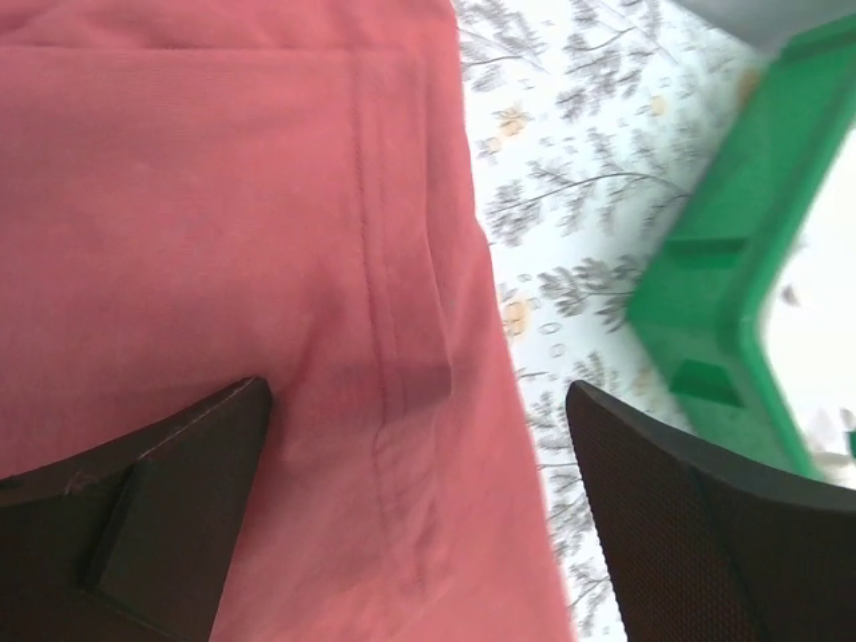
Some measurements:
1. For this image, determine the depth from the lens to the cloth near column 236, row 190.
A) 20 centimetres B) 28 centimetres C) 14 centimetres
C)
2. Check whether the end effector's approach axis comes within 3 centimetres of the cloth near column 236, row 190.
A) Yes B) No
B)
